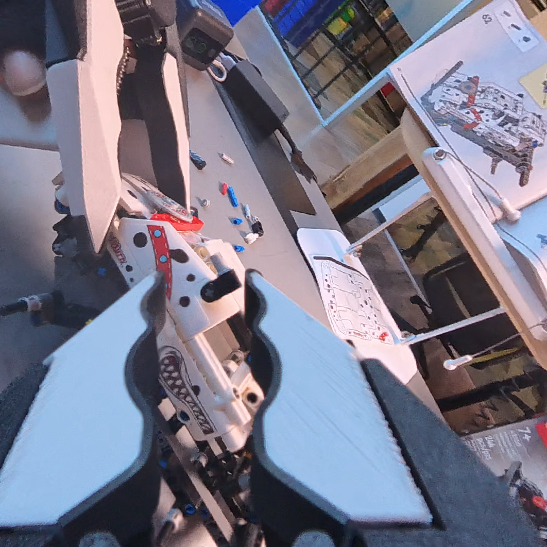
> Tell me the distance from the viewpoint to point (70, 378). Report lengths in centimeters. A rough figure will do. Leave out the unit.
8
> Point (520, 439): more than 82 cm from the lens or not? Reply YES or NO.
NO.
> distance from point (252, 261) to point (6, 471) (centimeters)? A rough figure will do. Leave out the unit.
35
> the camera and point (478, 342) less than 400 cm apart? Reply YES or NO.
YES.
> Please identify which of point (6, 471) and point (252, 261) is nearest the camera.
point (6, 471)
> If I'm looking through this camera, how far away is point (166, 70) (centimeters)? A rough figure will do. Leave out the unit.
21
